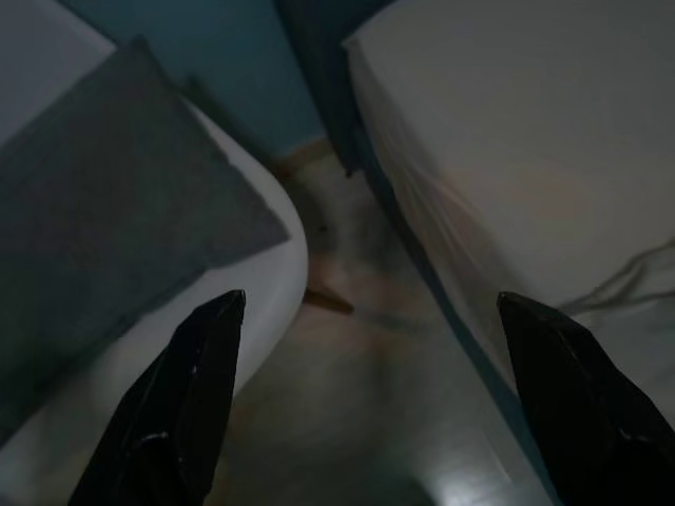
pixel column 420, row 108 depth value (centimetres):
49.4
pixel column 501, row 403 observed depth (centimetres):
73.3
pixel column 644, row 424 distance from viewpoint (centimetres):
6.6
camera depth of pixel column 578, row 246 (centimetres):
37.5
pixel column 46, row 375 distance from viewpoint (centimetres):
43.0
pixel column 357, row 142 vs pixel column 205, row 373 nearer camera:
pixel column 205, row 373
